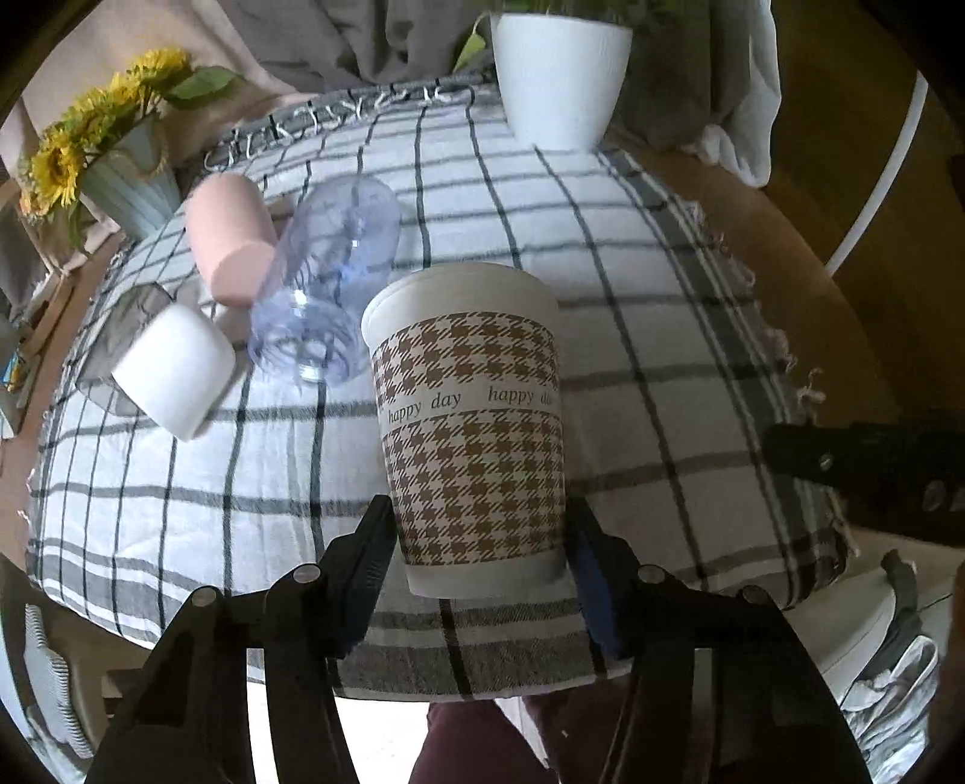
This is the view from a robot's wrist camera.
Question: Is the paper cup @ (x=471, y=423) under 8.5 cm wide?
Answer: Yes.

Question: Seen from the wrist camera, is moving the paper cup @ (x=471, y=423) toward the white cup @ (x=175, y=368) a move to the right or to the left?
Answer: Left.

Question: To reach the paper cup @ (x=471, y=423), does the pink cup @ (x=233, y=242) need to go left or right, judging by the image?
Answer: Right.

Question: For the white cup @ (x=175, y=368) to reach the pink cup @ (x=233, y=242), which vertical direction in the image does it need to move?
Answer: Up.

